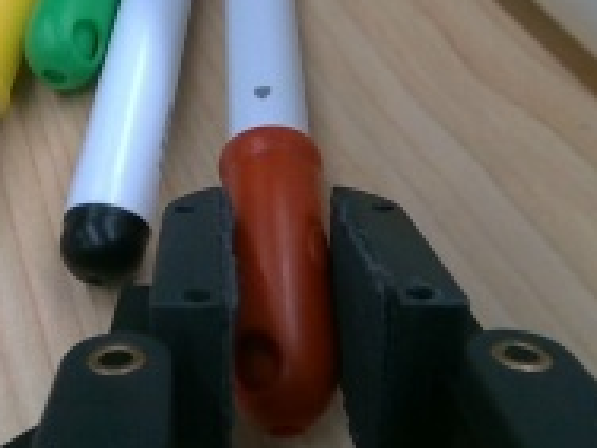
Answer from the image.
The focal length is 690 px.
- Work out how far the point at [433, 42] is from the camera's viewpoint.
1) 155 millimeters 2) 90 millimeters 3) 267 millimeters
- 1
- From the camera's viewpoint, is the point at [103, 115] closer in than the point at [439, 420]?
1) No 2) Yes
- 1
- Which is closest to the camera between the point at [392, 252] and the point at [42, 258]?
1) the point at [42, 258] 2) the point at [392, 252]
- 2
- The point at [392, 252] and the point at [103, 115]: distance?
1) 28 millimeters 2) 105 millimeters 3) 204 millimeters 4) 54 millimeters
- 4
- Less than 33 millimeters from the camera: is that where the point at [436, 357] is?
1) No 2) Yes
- 1
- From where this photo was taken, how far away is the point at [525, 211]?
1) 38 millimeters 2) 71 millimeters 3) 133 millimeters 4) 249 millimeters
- 3
